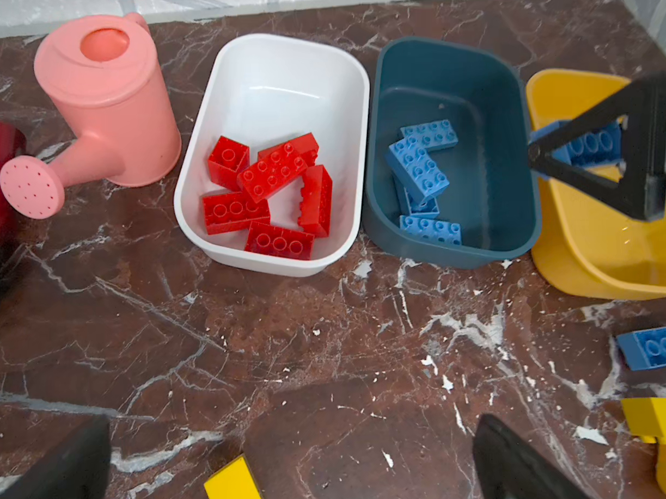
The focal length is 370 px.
If the photo were cut along a vertical line running between the blue brick located at x=665, y=346 and the marble located at x=334, y=371, which piece would hold the marble located at x=334, y=371, the right or left one? left
Would turning the camera left swing it away from or toward the blue brick located at x=665, y=346? away from
